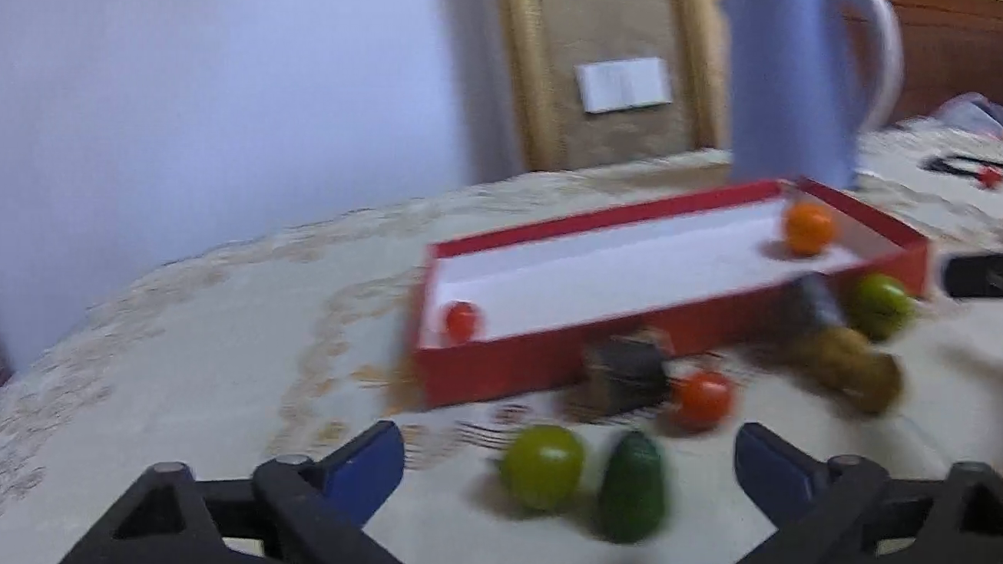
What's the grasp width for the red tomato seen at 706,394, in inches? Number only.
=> 1.0
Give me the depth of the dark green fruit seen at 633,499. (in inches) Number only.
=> 7.4
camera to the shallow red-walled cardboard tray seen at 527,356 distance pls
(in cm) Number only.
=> 28.2
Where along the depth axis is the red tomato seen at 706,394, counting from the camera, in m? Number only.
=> 0.238
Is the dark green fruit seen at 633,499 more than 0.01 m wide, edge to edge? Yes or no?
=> yes
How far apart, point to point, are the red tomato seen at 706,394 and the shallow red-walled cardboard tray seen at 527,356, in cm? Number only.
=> 9.1
